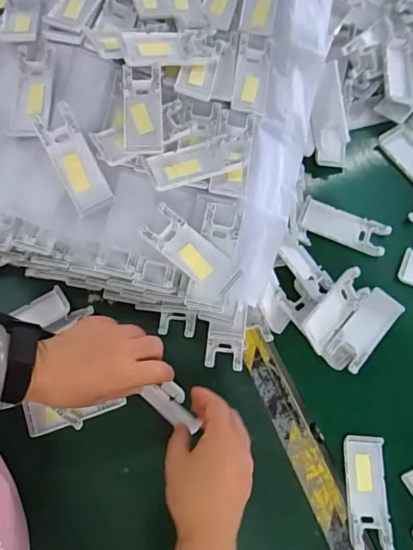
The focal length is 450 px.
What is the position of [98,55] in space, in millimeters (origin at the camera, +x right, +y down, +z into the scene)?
(-118, -235, 490)

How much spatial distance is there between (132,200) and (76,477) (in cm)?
29.0

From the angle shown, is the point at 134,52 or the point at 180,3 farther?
the point at 180,3

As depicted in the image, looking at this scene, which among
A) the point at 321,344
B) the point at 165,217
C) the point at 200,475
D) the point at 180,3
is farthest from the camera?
the point at 180,3

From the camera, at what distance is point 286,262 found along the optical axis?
0.53 meters

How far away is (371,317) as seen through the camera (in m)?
0.53

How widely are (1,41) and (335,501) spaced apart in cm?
59.7

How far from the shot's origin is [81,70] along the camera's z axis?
506 mm

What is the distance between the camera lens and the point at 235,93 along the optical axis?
51.5 centimetres

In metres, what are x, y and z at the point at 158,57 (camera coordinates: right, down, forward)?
(-0.053, -0.229, 0.489)

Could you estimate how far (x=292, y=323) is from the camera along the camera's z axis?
517mm

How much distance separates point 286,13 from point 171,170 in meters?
0.25

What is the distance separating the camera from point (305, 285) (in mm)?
526

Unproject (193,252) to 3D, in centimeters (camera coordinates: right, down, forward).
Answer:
(-1.4, -2.1, 44.4)

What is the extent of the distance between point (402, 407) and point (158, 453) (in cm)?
26.6

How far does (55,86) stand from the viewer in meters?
0.47

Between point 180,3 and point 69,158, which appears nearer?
point 69,158

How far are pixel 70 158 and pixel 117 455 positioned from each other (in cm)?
30.8

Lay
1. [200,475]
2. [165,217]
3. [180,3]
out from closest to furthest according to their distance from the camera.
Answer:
[200,475], [165,217], [180,3]

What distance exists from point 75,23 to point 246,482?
48.5 cm

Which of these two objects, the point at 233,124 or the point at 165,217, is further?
the point at 233,124

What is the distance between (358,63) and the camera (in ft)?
1.99

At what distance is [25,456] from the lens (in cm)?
44.4
